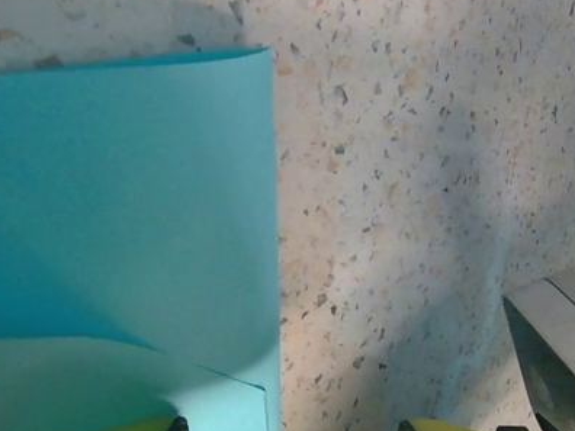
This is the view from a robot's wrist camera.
What distance separates pixel column 321, row 391 from the camera?
Answer:
0.129 m
What distance separates pixel column 414, row 341 from the camera?
Answer:
0.156 m
What distance separates pixel column 166, row 176 from the camera?
Answer:
0.075 m
What distance separates pixel column 19, row 144 from the camera?
Answer:
0.063 m
What distance separates pixel column 23, row 198 from the camera?
Answer:
0.064 m
